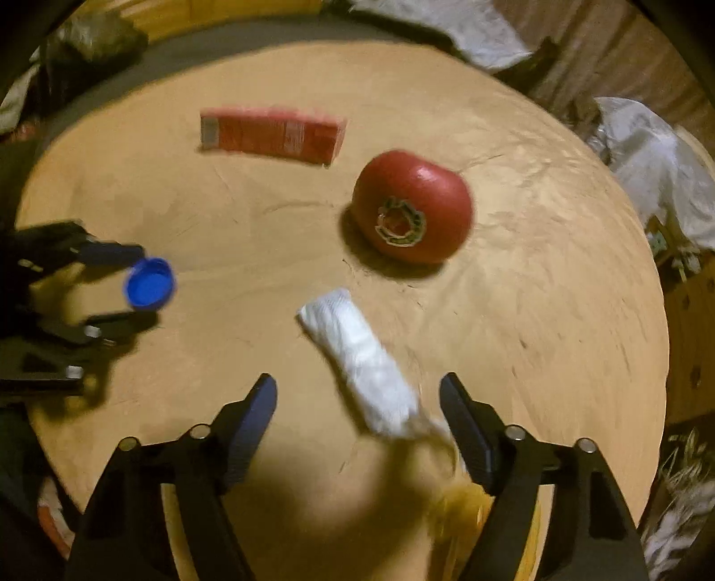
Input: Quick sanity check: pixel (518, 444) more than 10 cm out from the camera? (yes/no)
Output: No.
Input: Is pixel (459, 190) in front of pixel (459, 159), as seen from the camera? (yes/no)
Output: Yes.
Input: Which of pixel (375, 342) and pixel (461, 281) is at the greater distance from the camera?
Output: pixel (461, 281)
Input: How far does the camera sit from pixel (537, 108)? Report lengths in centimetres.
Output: 64.9
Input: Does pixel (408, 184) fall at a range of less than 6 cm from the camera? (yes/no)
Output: No.
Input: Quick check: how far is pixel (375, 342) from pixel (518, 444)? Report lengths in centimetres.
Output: 9.0
